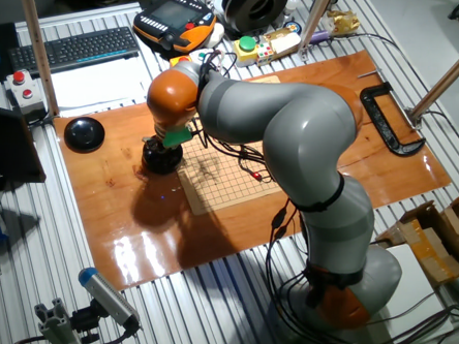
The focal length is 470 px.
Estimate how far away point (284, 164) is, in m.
0.81
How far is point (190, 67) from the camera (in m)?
1.12
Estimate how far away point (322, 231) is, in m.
0.91
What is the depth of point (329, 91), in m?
0.84
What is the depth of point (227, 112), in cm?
93.6
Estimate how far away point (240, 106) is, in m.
0.93
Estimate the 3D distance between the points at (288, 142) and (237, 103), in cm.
17.8
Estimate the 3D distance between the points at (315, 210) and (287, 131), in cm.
17.2
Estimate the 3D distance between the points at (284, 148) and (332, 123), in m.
0.09
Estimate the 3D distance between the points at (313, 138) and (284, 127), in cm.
5.3
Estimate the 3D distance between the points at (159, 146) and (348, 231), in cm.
70.2
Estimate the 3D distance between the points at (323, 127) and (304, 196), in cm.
13.1
